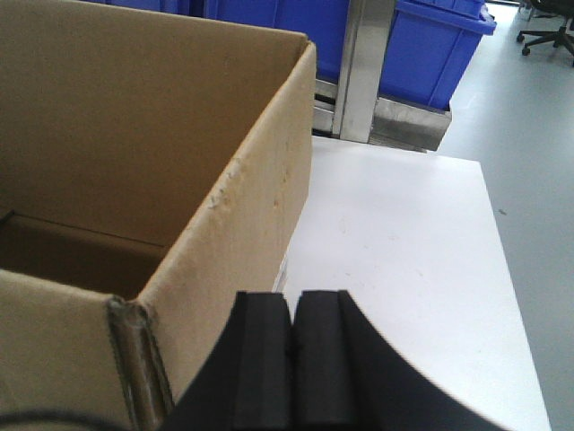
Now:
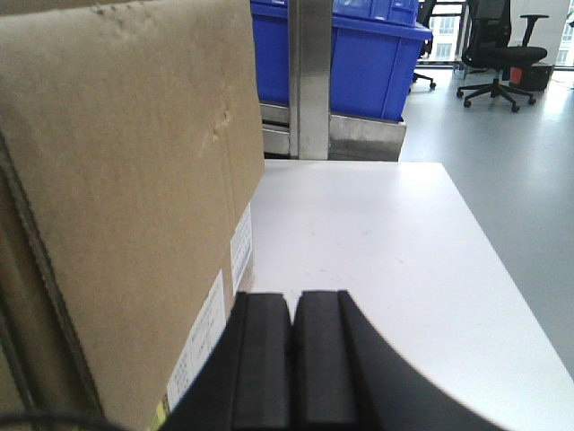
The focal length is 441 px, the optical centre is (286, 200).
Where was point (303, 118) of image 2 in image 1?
[350, 101]
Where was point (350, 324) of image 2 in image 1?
on the gripper
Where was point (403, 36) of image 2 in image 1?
[464, 28]
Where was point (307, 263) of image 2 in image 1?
[334, 264]
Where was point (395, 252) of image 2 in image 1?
[416, 264]
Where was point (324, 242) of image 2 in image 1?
[352, 243]
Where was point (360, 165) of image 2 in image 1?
[399, 154]
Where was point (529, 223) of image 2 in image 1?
[562, 195]
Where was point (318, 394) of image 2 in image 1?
on the gripper
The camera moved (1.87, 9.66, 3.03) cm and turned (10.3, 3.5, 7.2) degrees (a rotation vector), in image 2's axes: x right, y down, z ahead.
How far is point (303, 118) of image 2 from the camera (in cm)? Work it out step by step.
In image 1: (350, 101)
Lens distortion: small
With the camera's turn undone = (350, 101) rotated by (-10.3, -3.5, -7.2) degrees = (314, 177)
Disparity in y = 177 - 118 = 59 px
Pixels from centre = 177 - 200 = -23 px
Depth = (focal length * move down - pixels from centre * move ahead) / disparity = (441 * 9.66 - (-23) * 3.03) / 59 = (4260.06 - (-69.69)) / 59 = 4329.75 / 59 = 73.4 cm
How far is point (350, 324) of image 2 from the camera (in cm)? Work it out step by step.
In image 1: it moves with the camera, so can't triangulate
Estimated depth ≈ 9.0 cm
